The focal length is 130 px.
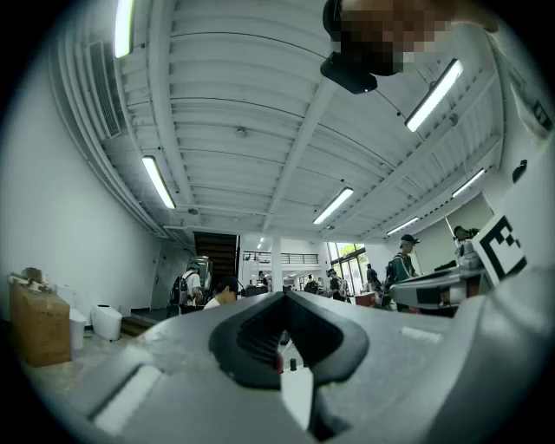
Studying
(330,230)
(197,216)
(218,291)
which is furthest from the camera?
(330,230)

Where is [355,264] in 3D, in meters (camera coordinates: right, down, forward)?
(3.785, 2.011, 6.020)

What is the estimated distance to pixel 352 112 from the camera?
1.12 metres

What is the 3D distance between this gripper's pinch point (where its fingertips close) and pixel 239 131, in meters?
1.73

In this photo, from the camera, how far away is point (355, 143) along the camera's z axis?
4.845 feet

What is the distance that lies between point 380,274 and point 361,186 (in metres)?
4.72

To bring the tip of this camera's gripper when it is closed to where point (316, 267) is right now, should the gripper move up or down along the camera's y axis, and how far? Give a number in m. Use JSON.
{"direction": "down", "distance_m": 1.693}

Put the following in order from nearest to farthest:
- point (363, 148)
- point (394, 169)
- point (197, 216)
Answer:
1. point (363, 148)
2. point (394, 169)
3. point (197, 216)

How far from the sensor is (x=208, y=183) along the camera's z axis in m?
2.01

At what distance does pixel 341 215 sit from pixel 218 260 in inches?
144.94

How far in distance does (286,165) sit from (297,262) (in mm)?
4031

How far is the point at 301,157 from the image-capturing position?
1712 millimetres

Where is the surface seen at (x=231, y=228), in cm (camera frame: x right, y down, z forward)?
(-120.7, 8.9, 307.8)

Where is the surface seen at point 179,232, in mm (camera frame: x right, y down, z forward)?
(-2859, 224, 3140)

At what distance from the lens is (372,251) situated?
5267 millimetres

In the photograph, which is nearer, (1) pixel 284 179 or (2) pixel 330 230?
(1) pixel 284 179

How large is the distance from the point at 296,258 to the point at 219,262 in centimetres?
281.6

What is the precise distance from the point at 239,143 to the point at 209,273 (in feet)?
9.39

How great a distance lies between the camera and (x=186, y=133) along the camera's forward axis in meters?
1.23

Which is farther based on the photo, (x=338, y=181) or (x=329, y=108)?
(x=338, y=181)

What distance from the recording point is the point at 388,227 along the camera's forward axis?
3.40 metres

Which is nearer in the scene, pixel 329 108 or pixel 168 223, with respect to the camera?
pixel 329 108

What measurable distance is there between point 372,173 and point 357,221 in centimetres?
181.7

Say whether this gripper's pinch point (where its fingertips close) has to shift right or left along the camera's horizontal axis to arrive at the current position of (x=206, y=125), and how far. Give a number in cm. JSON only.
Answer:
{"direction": "left", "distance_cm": 88.6}

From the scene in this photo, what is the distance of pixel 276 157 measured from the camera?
1.71 metres

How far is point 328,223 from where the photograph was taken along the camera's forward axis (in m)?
3.50

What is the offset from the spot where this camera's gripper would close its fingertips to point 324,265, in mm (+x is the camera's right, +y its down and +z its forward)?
(1803, 1652, 5035)
